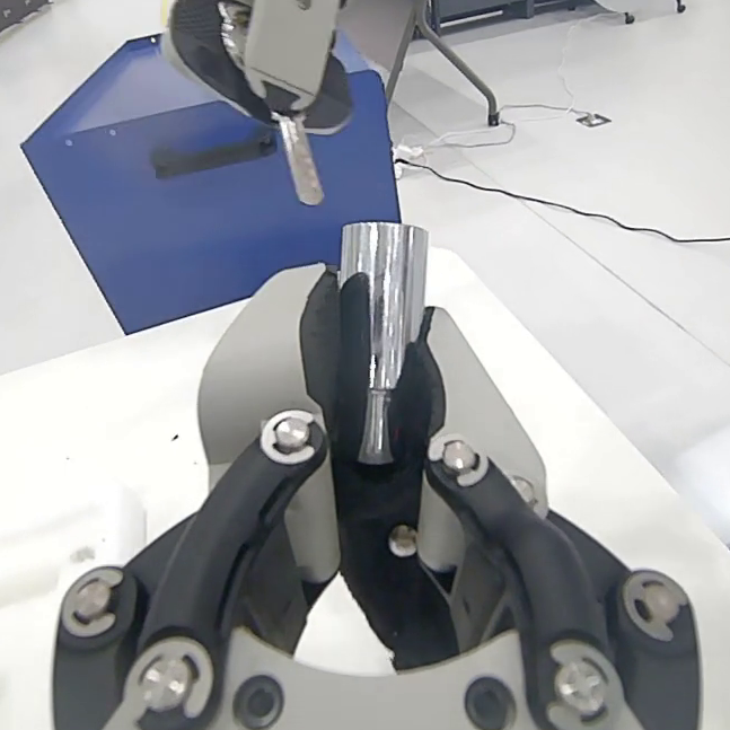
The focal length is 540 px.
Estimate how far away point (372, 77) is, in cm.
60.1
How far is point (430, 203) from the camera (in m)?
2.123
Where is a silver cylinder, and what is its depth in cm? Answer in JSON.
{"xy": [385, 257], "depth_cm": 11.7}
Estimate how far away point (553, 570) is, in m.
0.072
